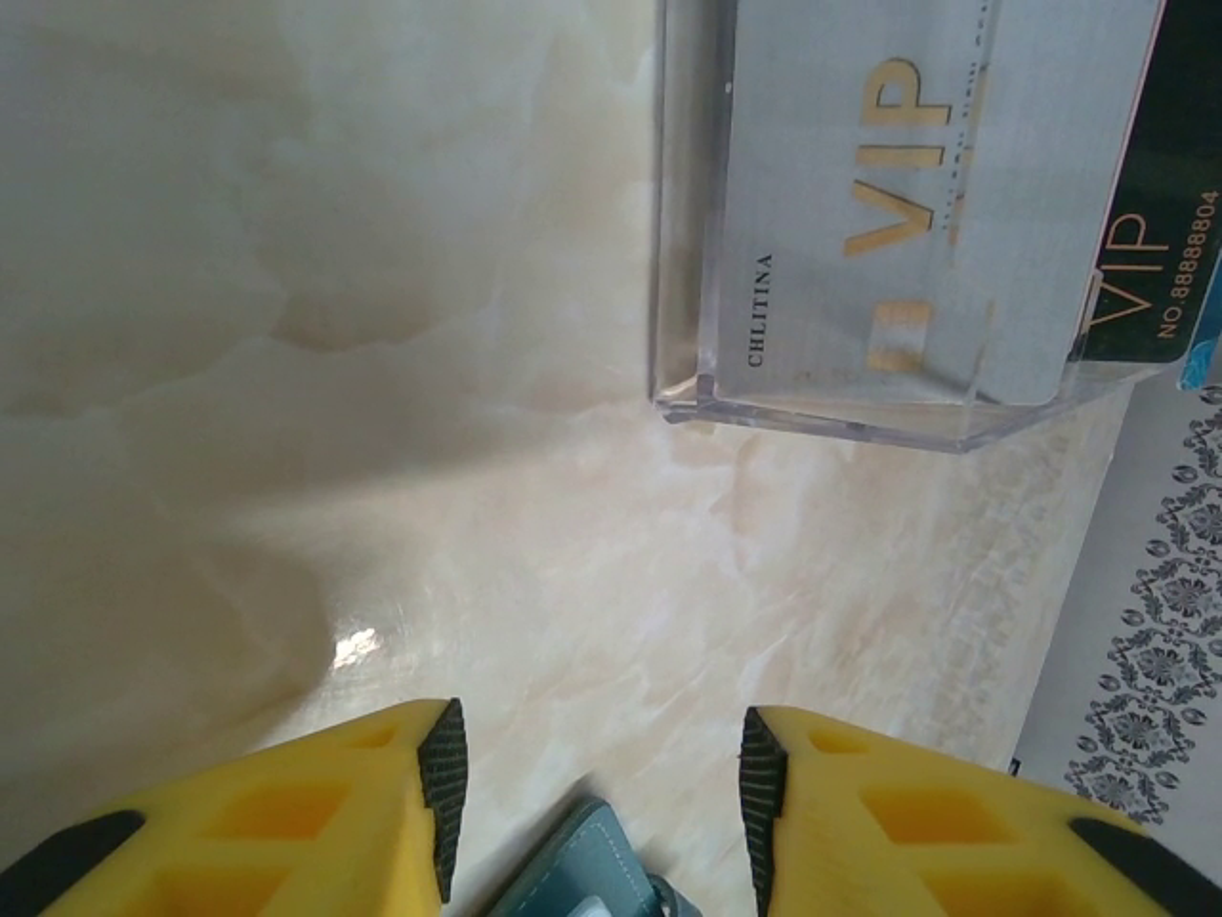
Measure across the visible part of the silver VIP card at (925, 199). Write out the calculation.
Real size ≈ 5.6 cm
Opposite edges: (719, 196), (1108, 202)
Size in the image = √((1108 − 719)² + (202 − 196)²) = 389 px
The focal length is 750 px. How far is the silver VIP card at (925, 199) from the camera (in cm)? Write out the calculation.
Distance = focal length × real size ÷ size in the image = 750 × 5.6 ÷ 389 = 10.8 cm
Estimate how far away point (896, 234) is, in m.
0.11
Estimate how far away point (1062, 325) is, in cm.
11.5
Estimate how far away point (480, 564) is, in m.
0.11
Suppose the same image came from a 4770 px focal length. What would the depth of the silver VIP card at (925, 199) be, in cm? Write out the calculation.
Distance = focal length × real size ÷ size in the image = 4770 × 5.6 ÷ 389 = 68.7 cm
